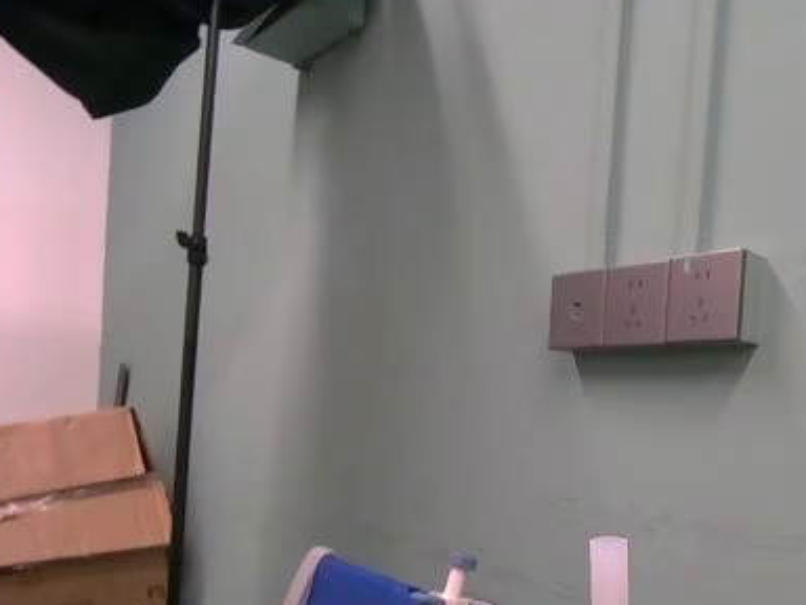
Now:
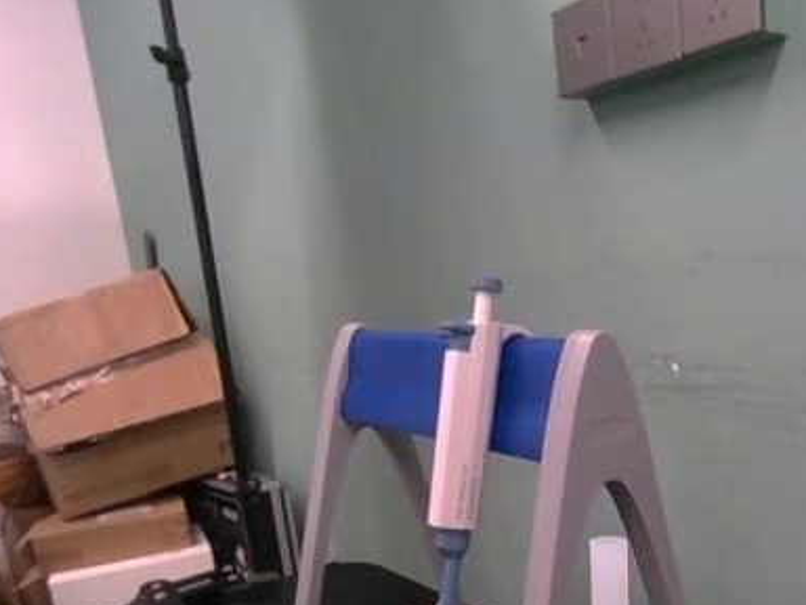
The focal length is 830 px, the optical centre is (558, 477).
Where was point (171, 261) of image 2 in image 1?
[141, 396]
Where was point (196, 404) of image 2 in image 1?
[135, 545]
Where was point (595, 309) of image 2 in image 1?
[554, 544]
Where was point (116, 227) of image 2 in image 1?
[94, 355]
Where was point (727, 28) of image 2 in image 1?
[707, 330]
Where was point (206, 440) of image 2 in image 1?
[136, 582]
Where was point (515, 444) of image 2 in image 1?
out of view
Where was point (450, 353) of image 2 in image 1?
out of view
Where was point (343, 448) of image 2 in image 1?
out of view
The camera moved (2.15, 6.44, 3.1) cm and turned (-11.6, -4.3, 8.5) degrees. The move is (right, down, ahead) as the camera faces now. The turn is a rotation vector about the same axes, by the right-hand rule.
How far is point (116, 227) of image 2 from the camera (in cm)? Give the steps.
In image 1: (94, 355)
Lens distortion: small
Corrected for the turn = (94, 355) rotated by (11.6, 4.3, -8.5) degrees = (130, 252)
Parallax in y = 252 - 227 = 25 px
Pixels from centre = 252 - 477 = -225 px
Depth = (focal length * move down - pixels from centre * move ahead) / parallax = (830 * 6.44 - (-225) * 3.1) / 25 = (5345.2 - (-697.5)) / 25 = 6042.7 / 25 = 241.7 cm
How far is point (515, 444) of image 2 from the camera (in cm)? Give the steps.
In image 1: out of view, so can't triangulate
Depth ≈ 47.4 cm
